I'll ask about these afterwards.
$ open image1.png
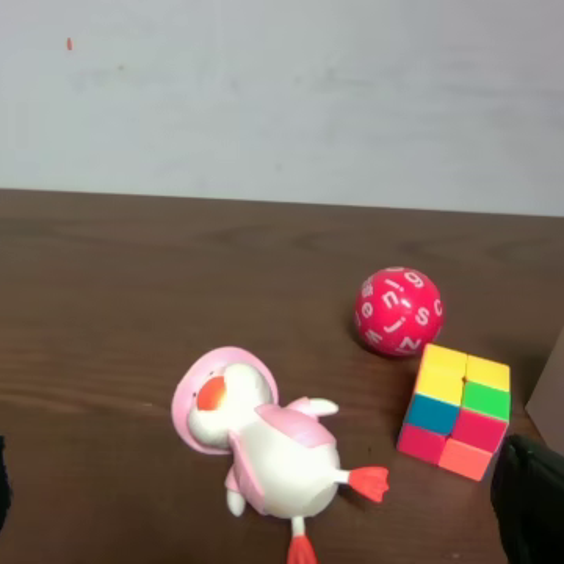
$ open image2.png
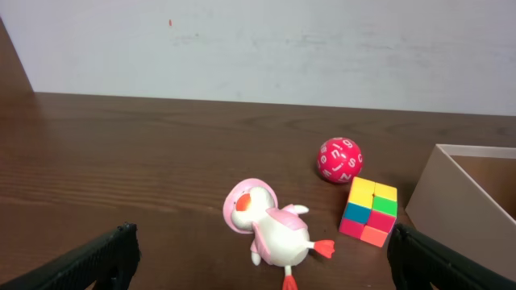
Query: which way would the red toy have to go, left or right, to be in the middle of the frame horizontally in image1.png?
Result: Left.
